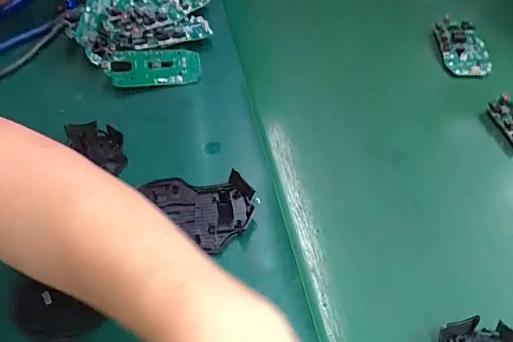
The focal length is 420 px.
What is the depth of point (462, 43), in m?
0.43
